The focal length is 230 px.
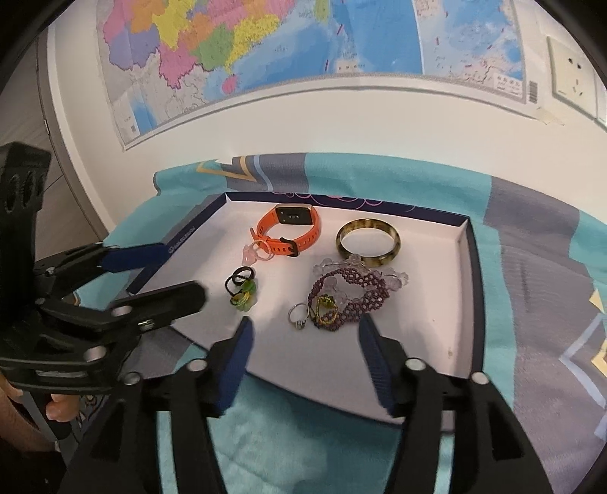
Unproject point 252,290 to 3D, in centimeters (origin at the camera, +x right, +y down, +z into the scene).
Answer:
(-4.4, 2.3, 19.2)

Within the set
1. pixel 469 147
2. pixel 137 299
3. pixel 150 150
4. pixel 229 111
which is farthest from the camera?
pixel 150 150

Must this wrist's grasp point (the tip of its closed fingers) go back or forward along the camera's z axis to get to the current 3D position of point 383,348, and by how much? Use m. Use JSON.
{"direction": "back", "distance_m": 0.043}

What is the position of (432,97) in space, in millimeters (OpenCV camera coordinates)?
(148, -192, 188)

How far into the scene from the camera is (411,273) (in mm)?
184

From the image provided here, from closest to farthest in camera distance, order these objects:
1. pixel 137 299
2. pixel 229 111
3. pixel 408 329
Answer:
pixel 137 299 → pixel 408 329 → pixel 229 111

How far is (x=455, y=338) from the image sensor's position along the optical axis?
135mm

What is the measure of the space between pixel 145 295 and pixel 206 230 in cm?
19.6

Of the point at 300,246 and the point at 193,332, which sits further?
the point at 300,246

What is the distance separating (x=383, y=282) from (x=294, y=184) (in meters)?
0.237

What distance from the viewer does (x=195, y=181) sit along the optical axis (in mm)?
426

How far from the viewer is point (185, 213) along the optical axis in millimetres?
345

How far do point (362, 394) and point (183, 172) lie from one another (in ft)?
1.668

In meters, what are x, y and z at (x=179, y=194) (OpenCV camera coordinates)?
(-0.269, -0.147, 0.432)

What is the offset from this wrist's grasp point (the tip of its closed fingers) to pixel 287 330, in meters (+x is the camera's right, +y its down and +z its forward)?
(-0.014, 0.014, 0.039)

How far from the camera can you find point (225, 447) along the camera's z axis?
0.360 ft

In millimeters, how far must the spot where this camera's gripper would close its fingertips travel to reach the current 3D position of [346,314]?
43

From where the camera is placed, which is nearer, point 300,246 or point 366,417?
point 366,417

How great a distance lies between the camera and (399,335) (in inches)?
5.86

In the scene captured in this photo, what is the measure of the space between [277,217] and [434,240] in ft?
0.560

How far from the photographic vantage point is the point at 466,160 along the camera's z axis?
21.8 centimetres

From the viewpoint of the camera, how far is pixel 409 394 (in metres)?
0.063

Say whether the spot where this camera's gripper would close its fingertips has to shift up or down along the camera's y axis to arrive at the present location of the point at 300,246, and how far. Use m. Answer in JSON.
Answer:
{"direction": "up", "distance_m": 0.052}

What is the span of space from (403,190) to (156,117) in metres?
0.532

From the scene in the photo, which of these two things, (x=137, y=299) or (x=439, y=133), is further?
(x=439, y=133)

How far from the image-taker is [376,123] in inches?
9.67

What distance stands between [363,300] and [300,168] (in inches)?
8.98
